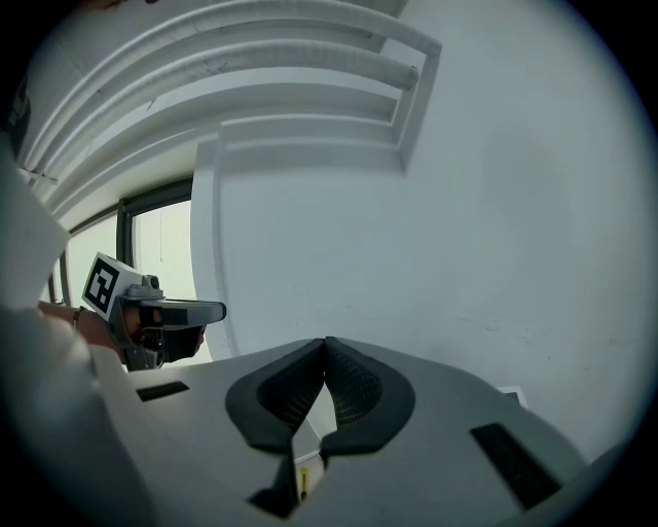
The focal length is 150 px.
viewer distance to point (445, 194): 0.510 m.
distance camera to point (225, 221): 0.576 m.
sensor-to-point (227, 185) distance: 0.572 m.
